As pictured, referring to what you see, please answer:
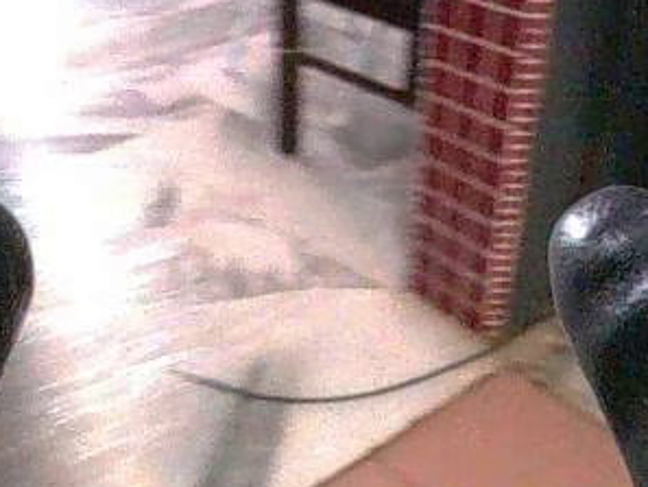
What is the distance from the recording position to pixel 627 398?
8.9 centimetres

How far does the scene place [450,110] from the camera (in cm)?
113.4

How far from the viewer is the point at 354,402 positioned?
1159 mm

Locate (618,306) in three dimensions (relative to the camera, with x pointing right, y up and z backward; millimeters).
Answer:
(28, -6, -91)

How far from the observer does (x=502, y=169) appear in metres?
1.101

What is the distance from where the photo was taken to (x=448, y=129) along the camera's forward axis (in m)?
1.151

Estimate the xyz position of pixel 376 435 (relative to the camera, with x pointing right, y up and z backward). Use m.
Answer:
(0.061, -0.233, -1.115)

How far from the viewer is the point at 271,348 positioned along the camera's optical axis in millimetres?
1240

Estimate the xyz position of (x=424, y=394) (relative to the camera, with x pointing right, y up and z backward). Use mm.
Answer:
(125, -192, -1174)

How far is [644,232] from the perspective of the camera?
0.093 m

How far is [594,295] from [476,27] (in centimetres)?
99.8

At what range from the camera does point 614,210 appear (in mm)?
98

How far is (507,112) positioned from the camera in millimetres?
1062
